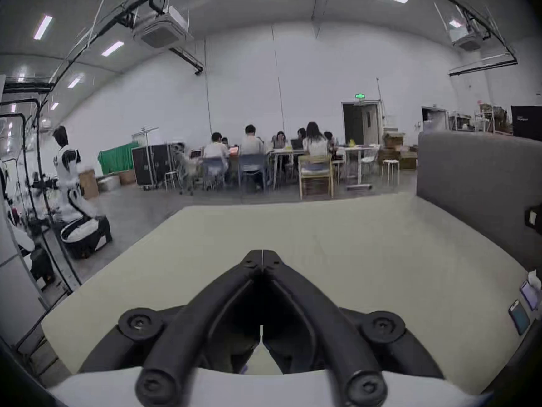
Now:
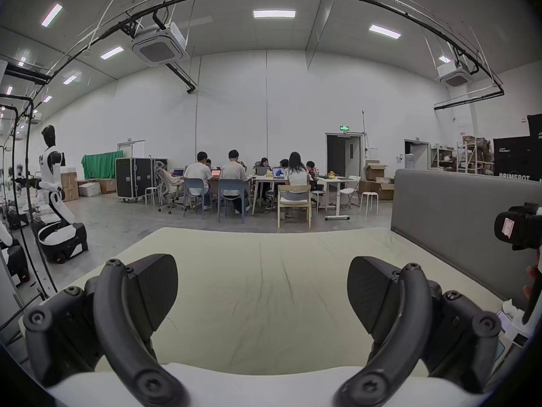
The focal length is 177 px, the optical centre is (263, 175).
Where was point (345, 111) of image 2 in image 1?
[359, 79]
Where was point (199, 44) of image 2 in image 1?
[201, 26]
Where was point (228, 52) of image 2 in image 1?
[232, 29]
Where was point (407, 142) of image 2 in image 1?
[424, 109]
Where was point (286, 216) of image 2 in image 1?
[307, 188]
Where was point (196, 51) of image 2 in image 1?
[199, 33]
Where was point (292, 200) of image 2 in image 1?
[313, 170]
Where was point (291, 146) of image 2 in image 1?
[308, 117]
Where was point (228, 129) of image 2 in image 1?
[241, 106]
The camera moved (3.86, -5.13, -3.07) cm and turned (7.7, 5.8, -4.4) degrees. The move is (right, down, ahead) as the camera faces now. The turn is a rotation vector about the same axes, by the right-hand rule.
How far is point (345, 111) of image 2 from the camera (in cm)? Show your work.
In image 1: (359, 79)
Lens distortion: too large to triangulate
Estimated depth ~ 597.0 cm
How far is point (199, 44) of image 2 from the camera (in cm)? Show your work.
In image 1: (201, 26)
Lens distortion: too large to triangulate
Estimated depth ~ 518.0 cm
